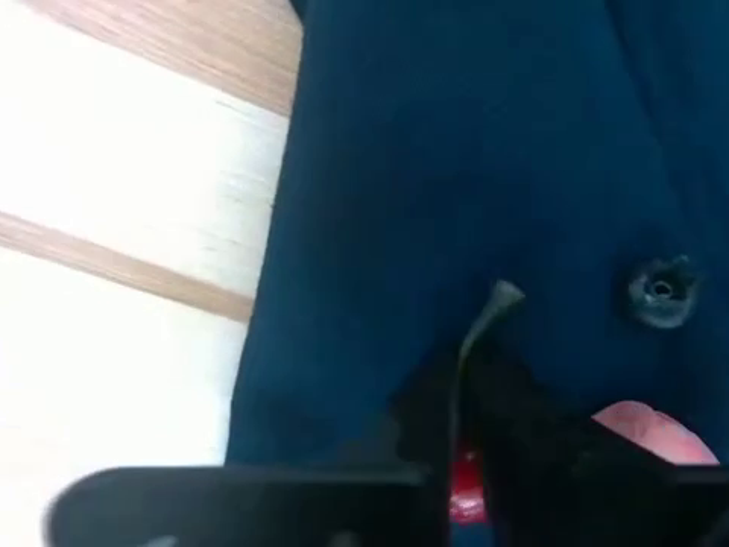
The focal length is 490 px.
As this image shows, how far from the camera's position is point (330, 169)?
9.4 cm

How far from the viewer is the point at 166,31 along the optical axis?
8.8 cm

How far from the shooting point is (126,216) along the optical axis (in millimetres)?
100

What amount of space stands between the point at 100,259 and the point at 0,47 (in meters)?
0.039

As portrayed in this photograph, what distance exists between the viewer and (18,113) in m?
0.094

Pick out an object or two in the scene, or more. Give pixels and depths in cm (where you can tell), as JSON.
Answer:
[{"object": "navy cloth", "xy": [533, 198], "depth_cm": 9.5}, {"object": "small red stemmed fruit", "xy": [467, 485]}]

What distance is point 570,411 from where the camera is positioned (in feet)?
0.230

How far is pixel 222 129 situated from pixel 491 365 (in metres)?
0.066

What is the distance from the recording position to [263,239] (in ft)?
0.334

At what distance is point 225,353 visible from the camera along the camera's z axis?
0.364 ft

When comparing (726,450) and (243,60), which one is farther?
(726,450)

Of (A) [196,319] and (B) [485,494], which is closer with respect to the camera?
(B) [485,494]

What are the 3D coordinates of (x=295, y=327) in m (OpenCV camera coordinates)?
(-0.014, 0.011, 0.105)

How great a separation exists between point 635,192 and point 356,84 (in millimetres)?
58

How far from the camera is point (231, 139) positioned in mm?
95

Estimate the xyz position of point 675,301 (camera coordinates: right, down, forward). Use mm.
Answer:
(65, 6, 97)

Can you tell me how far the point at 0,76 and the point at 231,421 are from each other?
0.079 meters
